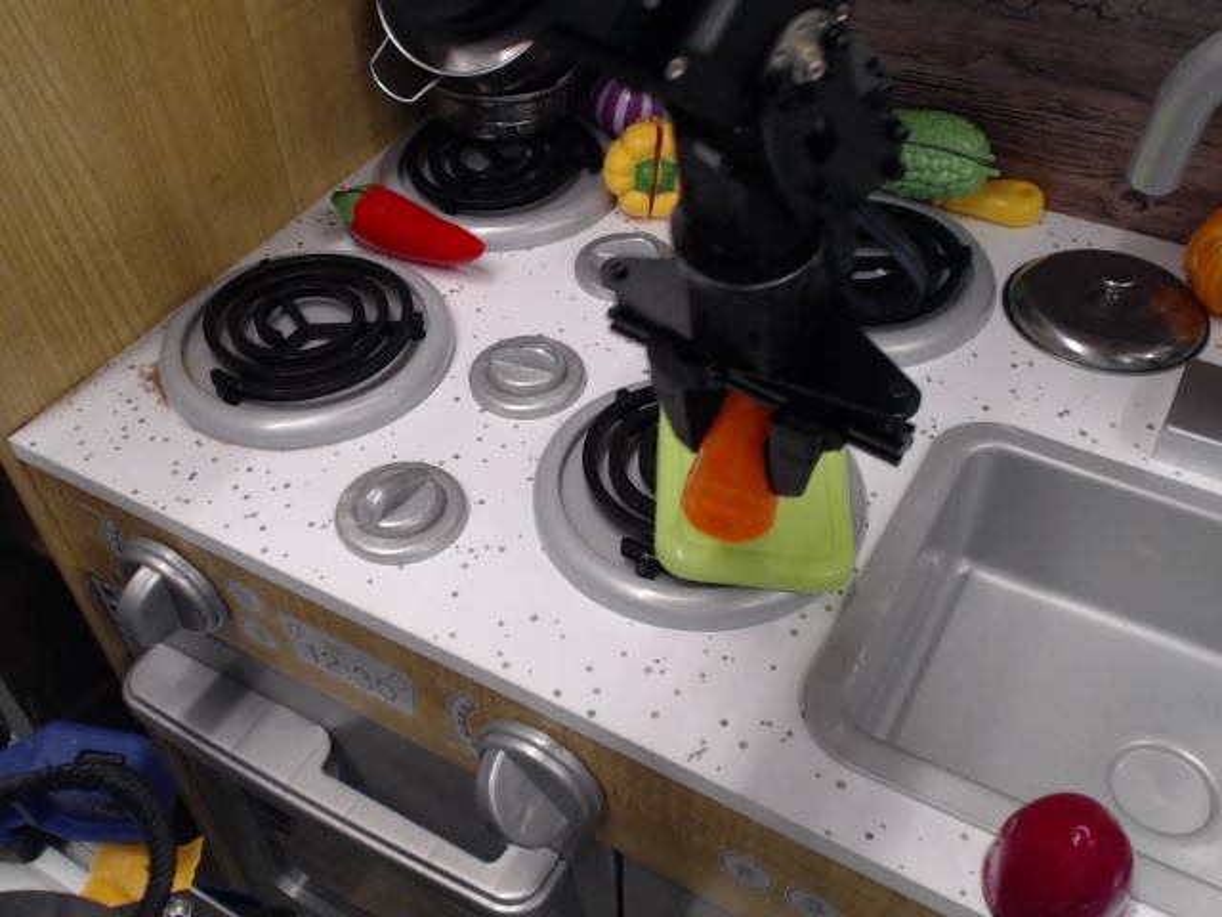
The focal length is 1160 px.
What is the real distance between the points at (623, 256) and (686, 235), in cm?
6.0
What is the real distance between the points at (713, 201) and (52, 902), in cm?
22.3
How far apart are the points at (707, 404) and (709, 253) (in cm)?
9.2
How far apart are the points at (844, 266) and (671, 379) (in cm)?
6.1
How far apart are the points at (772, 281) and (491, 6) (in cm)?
12.7
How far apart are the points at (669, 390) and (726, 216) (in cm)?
9.0
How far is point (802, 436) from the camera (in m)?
0.33
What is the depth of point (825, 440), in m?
0.34
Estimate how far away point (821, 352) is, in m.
0.33
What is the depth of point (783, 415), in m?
0.34
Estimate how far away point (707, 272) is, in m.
0.29
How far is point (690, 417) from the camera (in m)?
0.37
